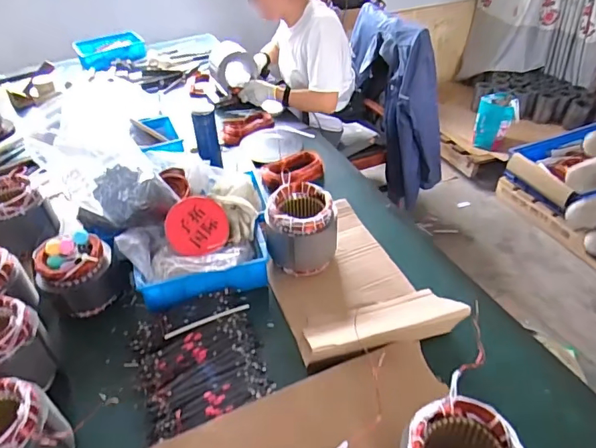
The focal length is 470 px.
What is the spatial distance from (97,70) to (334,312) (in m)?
1.838

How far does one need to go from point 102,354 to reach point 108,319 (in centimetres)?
9.6

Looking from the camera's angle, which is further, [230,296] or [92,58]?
[92,58]

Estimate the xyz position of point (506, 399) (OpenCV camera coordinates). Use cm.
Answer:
(37.0, 31.0, 83.2)

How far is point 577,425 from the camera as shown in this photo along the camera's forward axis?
0.767m

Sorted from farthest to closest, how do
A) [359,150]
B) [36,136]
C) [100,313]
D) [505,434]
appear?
1. [359,150]
2. [36,136]
3. [100,313]
4. [505,434]

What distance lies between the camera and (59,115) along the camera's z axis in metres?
1.779

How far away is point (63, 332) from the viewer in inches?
40.50

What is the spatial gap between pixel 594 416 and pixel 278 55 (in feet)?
5.948

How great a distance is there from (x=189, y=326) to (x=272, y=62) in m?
1.516

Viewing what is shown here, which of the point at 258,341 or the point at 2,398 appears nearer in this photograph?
the point at 2,398

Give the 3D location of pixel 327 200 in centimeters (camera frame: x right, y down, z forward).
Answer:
(6.4, -5.2, 103.2)

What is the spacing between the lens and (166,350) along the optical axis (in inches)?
36.19

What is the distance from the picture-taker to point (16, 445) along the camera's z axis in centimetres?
66.5

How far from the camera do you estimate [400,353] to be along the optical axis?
0.842 meters

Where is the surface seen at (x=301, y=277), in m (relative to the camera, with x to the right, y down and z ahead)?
(0.007, 0.125, 1.086)

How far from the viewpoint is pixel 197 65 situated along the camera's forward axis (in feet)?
7.453

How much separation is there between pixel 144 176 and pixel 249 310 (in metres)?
0.400

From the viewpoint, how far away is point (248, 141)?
1.594m

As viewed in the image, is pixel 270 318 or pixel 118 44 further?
pixel 118 44

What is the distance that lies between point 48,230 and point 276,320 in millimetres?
650

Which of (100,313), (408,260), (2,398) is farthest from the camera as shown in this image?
(408,260)

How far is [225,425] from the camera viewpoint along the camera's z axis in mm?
768
